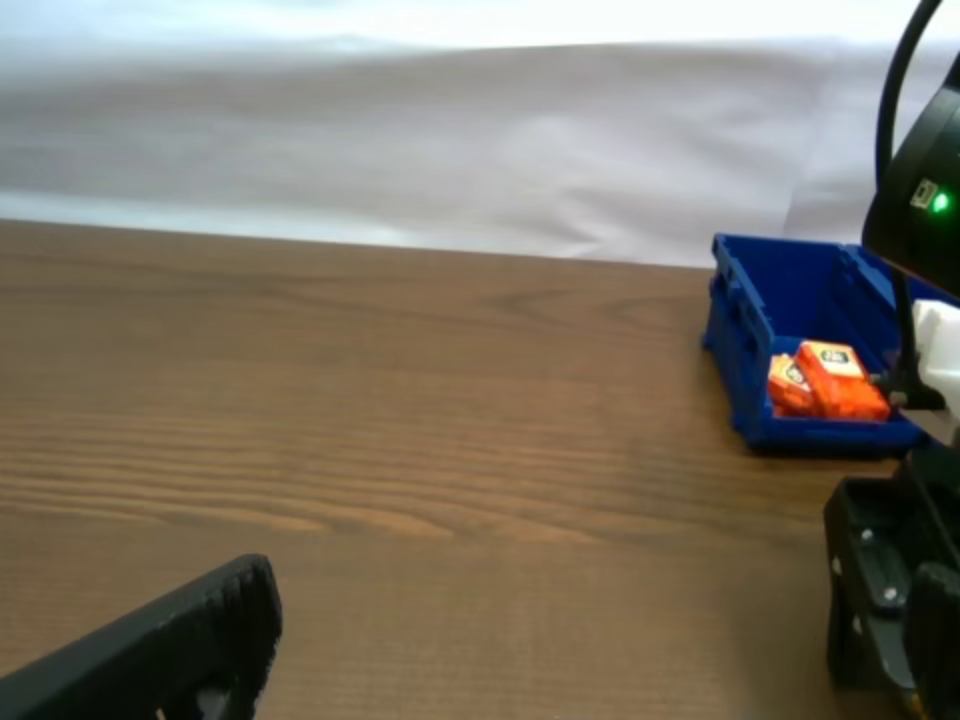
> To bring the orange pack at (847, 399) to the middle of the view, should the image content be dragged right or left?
left
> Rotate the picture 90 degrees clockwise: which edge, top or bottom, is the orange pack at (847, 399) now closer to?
bottom
